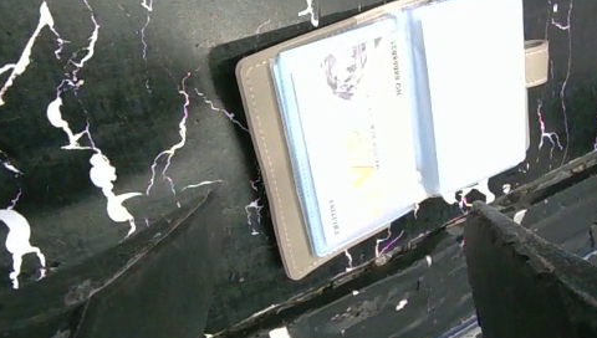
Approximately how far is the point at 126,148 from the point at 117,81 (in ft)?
0.082

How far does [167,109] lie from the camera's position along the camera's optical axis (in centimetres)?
20.4

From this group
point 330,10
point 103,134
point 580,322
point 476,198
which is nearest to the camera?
point 580,322

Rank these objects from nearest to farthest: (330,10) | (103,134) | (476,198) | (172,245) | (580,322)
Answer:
(580,322) < (172,245) < (103,134) < (330,10) < (476,198)

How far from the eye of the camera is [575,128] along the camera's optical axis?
1.060 ft

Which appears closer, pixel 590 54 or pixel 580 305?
pixel 580 305

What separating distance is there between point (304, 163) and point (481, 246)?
0.106 meters

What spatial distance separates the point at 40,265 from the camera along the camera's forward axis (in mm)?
202

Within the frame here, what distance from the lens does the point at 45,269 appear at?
0.204 meters

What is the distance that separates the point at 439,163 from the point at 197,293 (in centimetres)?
16.0

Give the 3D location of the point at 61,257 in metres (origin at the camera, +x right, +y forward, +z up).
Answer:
(-0.085, 0.205, -0.032)

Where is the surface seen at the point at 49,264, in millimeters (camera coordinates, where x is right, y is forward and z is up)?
(-89, 204, -34)

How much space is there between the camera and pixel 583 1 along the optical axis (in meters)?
0.290

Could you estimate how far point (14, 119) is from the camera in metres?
0.182

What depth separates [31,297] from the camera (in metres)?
0.085

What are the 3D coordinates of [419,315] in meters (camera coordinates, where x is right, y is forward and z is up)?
(0.072, 0.314, -0.085)

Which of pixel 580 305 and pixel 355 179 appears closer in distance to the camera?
pixel 580 305

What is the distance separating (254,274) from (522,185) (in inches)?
6.93

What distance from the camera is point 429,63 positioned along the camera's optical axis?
0.236 metres

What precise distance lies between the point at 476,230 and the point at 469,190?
17.2cm

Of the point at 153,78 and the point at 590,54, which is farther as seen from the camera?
the point at 590,54

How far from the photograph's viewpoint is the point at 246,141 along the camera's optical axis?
8.77 inches

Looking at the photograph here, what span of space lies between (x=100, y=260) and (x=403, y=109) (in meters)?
0.163
